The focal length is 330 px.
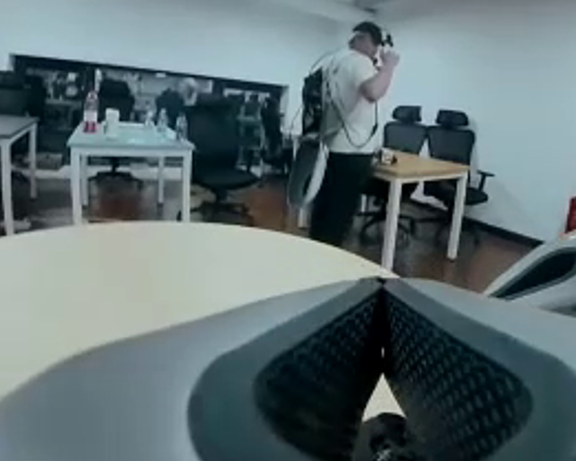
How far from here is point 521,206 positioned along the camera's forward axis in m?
2.569

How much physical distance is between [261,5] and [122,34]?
1837mm

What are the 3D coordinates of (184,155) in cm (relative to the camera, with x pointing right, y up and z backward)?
(-70.7, 47.3, -225.3)

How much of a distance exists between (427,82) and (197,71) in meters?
2.917

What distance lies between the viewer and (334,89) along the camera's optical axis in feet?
5.618

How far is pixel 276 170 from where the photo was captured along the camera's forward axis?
14.390 feet

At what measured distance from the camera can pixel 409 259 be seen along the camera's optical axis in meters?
2.518

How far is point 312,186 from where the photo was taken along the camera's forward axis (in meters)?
1.890

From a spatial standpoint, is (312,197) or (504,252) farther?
(504,252)

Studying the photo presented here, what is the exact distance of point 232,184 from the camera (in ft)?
9.040

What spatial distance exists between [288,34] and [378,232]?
3153 millimetres

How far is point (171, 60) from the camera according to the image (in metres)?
3.859

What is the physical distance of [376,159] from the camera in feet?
6.653

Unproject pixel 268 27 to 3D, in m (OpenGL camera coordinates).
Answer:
(-0.400, 2.718, -4.060)

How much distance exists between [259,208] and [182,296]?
2.797 m

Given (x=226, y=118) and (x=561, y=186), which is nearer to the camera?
(x=561, y=186)

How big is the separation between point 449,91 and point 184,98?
3.293 m

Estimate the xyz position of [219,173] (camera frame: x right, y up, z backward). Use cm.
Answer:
(-59.7, 47.4, -292.8)

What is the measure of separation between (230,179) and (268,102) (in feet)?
6.532

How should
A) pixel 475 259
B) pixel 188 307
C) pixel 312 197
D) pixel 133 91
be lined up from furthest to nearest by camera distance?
pixel 133 91
pixel 475 259
pixel 312 197
pixel 188 307

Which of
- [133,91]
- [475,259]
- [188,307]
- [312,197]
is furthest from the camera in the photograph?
[133,91]

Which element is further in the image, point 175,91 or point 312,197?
point 175,91

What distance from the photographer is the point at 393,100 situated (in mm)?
3728
